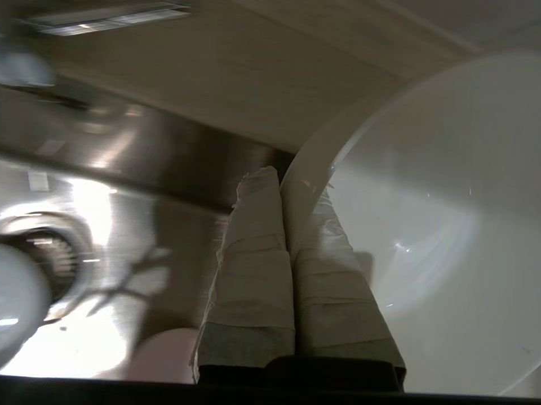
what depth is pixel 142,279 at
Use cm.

Approximately 41.0 cm.

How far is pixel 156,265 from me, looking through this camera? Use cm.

About 41.9 cm from the camera.

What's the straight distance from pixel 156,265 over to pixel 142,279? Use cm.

roughly 2.2 cm

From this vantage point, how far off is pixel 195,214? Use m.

Somewhere near 0.444 m.

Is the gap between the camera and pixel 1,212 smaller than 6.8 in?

no

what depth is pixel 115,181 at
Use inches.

I'd say 16.2 in.

